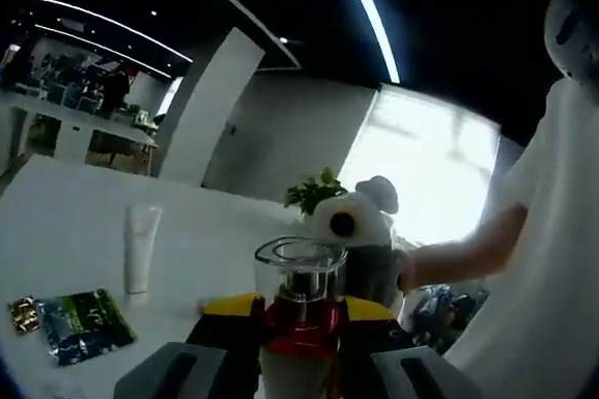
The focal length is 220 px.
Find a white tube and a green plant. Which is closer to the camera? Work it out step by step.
White tube: pixel (142, 247), depth ≈ 24.7 cm
Green plant: pixel (311, 192), depth ≈ 114.4 cm
Compare the depths: 24.7 < 114.4
Closer to the camera: white tube
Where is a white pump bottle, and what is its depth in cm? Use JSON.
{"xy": [297, 275], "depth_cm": 8.7}
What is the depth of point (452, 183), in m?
2.029
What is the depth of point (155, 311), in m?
0.274
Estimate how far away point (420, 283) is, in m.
0.241
